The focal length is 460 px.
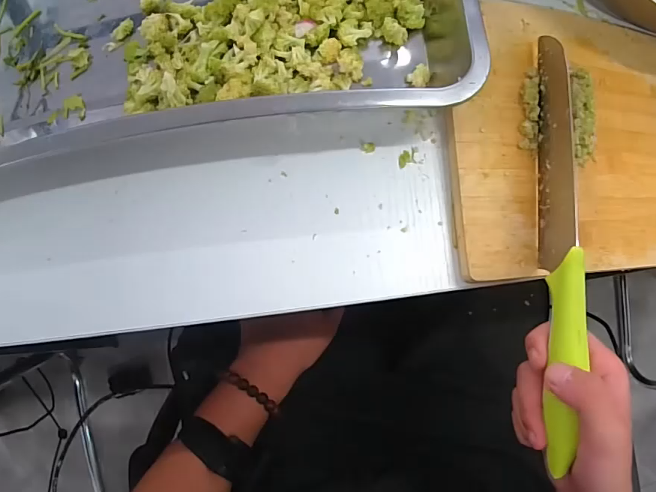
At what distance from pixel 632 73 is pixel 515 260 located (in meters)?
0.207

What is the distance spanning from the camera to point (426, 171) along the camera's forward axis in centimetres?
30.2

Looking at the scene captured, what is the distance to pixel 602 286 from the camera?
104.5cm

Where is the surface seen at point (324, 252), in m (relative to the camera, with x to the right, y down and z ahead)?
(-0.002, 0.004, 0.289)

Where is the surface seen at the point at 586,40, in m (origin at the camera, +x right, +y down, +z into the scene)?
(0.200, -0.177, 0.311)

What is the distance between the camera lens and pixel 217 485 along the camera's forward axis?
328 mm

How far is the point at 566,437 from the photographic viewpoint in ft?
0.696

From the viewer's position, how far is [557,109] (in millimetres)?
265

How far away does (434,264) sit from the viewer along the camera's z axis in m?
0.291

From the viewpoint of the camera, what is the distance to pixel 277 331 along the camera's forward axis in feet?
1.353

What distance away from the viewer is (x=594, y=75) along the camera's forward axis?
0.996ft

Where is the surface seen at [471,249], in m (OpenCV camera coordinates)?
(0.089, 0.002, 0.276)

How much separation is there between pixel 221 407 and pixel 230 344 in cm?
7.3

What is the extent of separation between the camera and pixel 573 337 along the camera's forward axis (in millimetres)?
223
